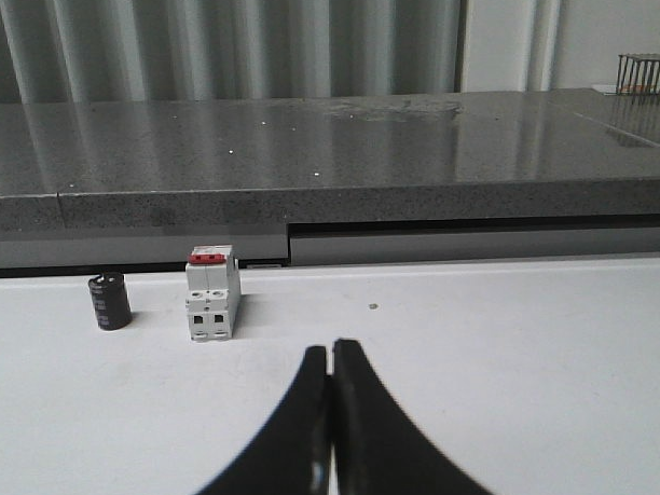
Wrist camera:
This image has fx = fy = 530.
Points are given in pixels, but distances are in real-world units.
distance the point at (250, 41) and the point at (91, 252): 0.656 metres
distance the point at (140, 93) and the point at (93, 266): 0.637 metres
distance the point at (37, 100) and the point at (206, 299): 0.914 metres
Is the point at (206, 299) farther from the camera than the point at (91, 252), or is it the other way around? The point at (91, 252)
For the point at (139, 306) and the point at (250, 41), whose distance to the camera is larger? The point at (250, 41)
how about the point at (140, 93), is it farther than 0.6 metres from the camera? Yes
